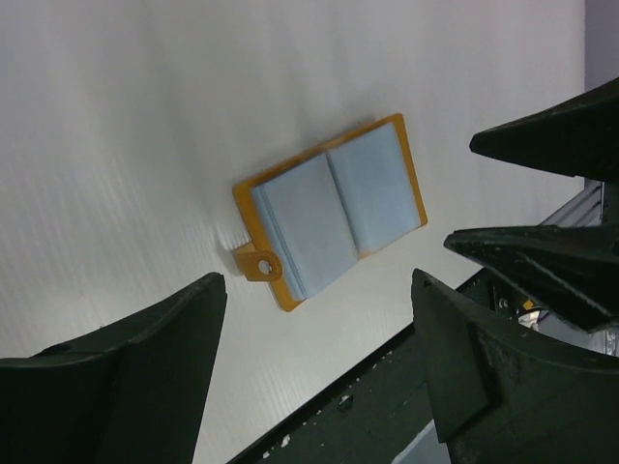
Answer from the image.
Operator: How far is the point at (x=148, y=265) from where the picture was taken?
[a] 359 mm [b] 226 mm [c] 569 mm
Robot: b
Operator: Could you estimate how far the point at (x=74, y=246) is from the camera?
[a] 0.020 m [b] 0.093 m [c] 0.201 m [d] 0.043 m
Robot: c
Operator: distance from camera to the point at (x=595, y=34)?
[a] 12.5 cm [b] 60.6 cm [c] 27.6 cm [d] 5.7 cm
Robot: b
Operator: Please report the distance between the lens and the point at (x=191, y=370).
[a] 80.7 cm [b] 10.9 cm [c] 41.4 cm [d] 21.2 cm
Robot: b
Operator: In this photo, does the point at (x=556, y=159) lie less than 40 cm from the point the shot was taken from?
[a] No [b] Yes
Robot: b
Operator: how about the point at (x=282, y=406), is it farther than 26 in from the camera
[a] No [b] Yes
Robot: a
